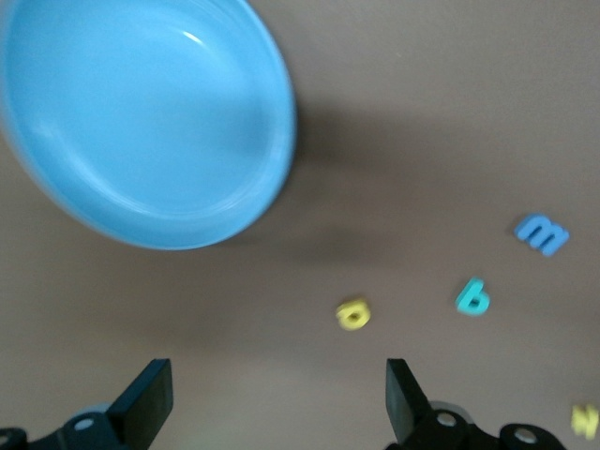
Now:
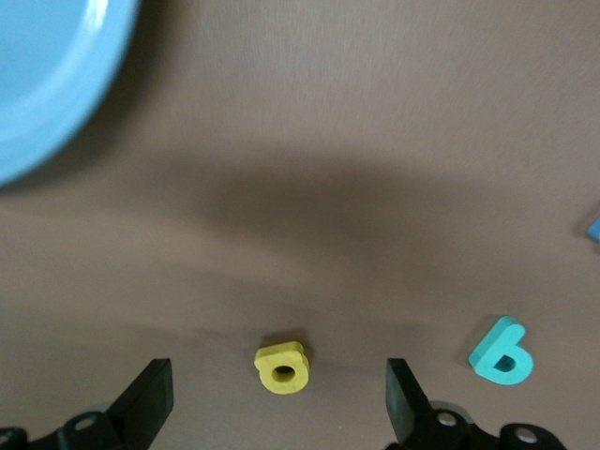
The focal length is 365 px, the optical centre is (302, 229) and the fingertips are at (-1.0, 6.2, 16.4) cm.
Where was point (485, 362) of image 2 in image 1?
[463, 303]
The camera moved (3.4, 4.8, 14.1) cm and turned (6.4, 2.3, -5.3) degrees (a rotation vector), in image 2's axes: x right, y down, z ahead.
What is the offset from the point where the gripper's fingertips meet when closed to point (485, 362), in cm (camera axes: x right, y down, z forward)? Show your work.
Same point in image 1: (463, 303)
Lens distortion: small
Corrected for the turn = (463, 303) rotated by (-6.4, -2.3, 5.3) degrees = (441, 359)
Parallax in x = 441 - 485 = -44 px
Pixels from centre = 441 - 302 = 139 px
Depth = (focal length · move right - pixels from centre · move ahead) / parallax = (365 · 3.4 - 139 · 14.1) / (-44) = (1241 - 1959.9) / (-44) = -718.9 / (-44) = 16.3 cm
Right of the camera = (x - centre x) · depth / focal length = (485 - 302) · 16.3 / 365 = 8.2 cm
Down from the camera = (y - centre y) · depth / focal length = (362 - 229) · 16.3 / 365 = 5.9 cm
From the fingertips = (right, down, depth) - fingertips = (8.2, 5.9, 16.3) - (-1.0, 6.2, 16.4) = (9.2, -0.3, -0.1) cm
Between the fingers? no
